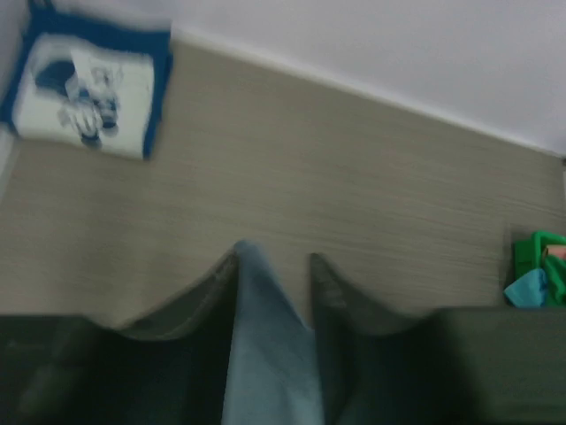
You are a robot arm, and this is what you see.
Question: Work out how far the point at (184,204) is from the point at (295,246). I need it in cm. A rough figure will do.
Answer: Approx. 20 cm.

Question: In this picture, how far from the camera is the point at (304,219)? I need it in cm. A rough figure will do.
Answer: Approx. 61 cm.

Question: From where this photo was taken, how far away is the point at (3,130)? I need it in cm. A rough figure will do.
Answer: Approx. 51 cm.

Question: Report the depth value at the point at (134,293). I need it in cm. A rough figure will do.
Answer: Approx. 51 cm.

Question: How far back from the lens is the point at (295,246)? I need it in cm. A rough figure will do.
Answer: Approx. 60 cm.

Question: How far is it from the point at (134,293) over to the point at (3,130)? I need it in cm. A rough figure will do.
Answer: Approx. 31 cm.

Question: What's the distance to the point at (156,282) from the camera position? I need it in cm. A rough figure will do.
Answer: Approx. 52 cm.

